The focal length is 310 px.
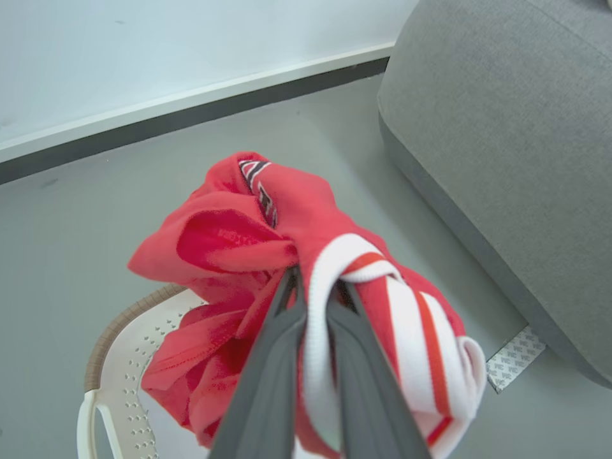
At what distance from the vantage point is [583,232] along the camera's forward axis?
308 mm

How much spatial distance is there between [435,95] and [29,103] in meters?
0.571

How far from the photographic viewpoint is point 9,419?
1.142 ft

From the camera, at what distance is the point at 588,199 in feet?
0.970

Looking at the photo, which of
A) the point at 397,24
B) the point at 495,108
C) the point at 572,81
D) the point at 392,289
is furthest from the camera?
the point at 397,24

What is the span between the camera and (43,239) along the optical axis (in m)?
0.470

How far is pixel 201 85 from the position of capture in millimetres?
562

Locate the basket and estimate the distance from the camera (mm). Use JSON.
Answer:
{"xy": [120, 338], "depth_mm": 281}

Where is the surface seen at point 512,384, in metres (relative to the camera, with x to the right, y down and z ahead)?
(0.305, 0.229, 0.436)

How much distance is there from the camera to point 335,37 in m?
0.626

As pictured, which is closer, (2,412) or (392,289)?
(392,289)

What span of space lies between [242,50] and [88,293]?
46.6 centimetres

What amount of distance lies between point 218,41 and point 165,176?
9.49 inches

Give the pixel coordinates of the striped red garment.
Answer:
(233, 236)

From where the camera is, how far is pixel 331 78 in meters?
0.699

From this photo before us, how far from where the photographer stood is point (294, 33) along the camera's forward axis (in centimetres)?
57.4

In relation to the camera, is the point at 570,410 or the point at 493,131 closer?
the point at 493,131

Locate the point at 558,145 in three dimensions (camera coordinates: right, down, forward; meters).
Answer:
(0.254, -0.085, 0.306)

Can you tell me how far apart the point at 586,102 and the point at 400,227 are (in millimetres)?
308
